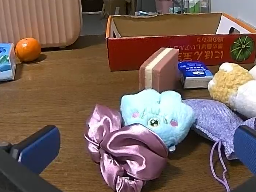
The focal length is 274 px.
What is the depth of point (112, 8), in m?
4.404
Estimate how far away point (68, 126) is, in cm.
37.4
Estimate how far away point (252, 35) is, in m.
0.558
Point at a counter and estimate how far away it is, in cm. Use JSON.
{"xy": [11, 105], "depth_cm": 42.5}
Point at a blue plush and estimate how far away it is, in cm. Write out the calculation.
Position in the image: (157, 114)
Edge pixels: (126, 95), (189, 130)
Size in the image = sqrt((189 - 126)^2 + (130 - 95)^2) = 72 px
Actual size ≈ 8.9 cm
Depth = focal length * actual size / size in the image = 274 * 8.9 / 72 = 33.9 cm
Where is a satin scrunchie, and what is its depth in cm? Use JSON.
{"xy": [125, 152], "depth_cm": 26.0}
